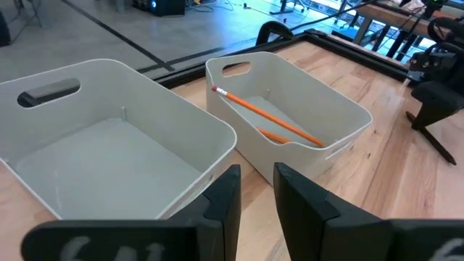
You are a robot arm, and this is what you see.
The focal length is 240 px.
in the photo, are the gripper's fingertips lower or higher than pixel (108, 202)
Higher.

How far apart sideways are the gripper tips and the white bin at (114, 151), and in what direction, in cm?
Left 15.0 cm.

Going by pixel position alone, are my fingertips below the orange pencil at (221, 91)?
Yes.

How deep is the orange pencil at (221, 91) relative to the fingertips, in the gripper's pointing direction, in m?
Roughly 0.199 m.

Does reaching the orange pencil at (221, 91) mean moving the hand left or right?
Left.

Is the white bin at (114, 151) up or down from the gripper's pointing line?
Down.

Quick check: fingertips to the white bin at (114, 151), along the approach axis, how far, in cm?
Roughly 15.1 cm.

